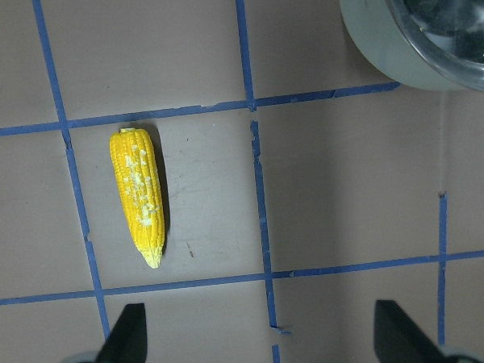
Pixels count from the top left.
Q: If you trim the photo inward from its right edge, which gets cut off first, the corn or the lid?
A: the lid
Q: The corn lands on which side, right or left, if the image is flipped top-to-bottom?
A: left
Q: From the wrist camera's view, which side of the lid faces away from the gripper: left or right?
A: right
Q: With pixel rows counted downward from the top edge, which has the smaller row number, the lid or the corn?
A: the lid
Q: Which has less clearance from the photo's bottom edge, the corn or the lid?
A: the corn
